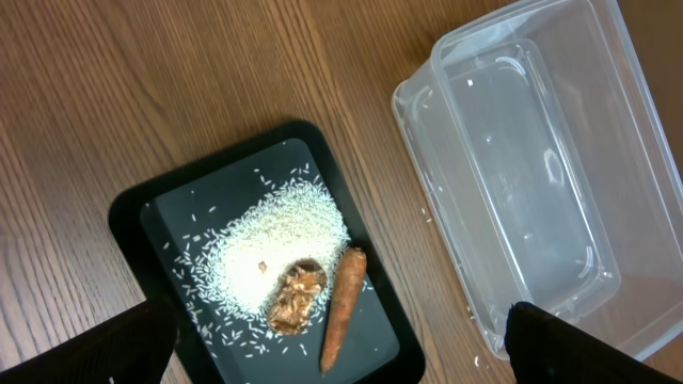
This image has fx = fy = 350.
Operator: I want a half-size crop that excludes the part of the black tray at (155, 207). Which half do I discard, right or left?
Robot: Left
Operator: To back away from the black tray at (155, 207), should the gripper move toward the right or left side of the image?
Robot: Right
